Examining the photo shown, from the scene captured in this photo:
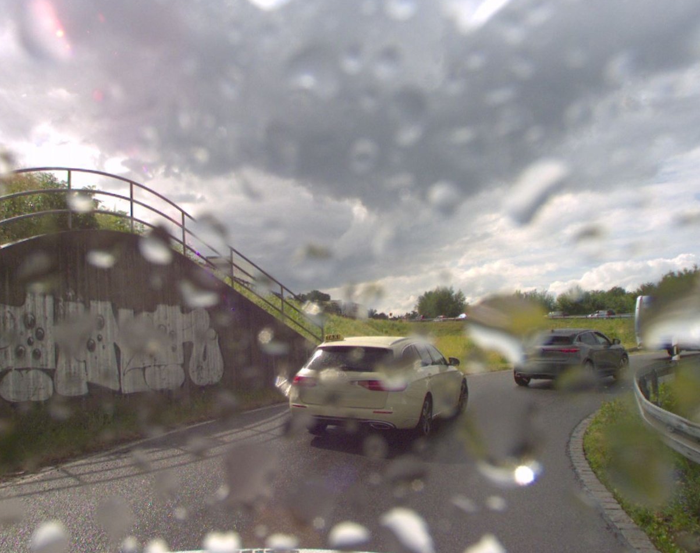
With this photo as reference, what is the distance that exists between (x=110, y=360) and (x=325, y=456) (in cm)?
553

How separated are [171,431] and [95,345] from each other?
323 centimetres

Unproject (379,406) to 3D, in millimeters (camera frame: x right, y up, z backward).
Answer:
(309, -1677, -7382)

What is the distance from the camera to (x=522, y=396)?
13609 millimetres

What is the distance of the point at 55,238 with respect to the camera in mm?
9510

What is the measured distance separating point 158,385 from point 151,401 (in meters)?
0.40

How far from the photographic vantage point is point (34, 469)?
561 cm

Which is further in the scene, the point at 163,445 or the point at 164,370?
the point at 164,370

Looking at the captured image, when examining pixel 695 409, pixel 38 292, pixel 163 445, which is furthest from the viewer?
pixel 695 409

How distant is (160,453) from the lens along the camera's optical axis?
6.71 meters

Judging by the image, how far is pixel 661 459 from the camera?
6250 mm

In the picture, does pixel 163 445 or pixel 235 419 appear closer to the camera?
pixel 163 445

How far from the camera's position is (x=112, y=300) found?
10.8 metres

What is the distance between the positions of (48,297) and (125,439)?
10.7 feet

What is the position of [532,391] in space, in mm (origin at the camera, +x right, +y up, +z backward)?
(4336, -2868, -14899)

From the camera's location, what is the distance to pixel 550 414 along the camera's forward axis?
429 inches

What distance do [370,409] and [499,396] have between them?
727 cm

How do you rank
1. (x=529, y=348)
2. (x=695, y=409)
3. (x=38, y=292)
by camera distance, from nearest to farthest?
(x=38, y=292), (x=695, y=409), (x=529, y=348)

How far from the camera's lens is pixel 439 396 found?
29.9ft

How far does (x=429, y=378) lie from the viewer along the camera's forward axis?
337 inches

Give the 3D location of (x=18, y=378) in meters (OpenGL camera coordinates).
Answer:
(-5.42, -1.62, -8.26)

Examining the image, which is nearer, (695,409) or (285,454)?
(285,454)

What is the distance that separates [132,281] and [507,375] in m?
12.5
